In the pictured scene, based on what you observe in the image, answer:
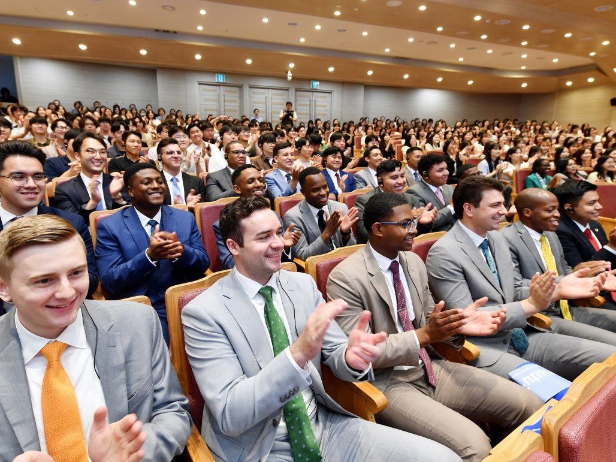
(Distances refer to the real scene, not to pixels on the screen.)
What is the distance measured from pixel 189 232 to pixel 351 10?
24.8ft

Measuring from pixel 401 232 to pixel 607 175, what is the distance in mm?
5200

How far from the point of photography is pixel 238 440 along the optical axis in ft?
3.91

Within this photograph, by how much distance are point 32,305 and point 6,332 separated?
119 millimetres

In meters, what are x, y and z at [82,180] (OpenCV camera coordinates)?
(-1.80, -0.40, 3.03)

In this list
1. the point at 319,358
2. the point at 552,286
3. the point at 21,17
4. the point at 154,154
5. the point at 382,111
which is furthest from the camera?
the point at 382,111

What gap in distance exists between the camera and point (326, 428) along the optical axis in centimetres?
137

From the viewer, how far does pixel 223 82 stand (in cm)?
1393

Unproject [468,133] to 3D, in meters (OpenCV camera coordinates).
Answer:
(4.10, -2.48, 9.90)

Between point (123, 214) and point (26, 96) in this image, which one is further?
point (26, 96)

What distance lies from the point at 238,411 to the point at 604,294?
257cm

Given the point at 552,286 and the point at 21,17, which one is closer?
the point at 552,286

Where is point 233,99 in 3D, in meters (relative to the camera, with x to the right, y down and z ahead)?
(-2.82, -4.96, 14.39)

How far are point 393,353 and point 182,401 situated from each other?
31.0 inches

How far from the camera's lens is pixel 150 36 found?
9987 millimetres

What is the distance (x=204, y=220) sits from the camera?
9.50 feet

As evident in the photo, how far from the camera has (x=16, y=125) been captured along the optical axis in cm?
748

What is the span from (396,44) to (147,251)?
11.7 m

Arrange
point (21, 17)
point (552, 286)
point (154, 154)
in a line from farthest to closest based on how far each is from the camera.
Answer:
point (21, 17) → point (154, 154) → point (552, 286)

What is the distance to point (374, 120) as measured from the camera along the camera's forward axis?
49.0 ft

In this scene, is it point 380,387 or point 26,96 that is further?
point 26,96

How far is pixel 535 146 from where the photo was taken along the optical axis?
6724 millimetres

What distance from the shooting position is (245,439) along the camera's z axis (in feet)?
3.91
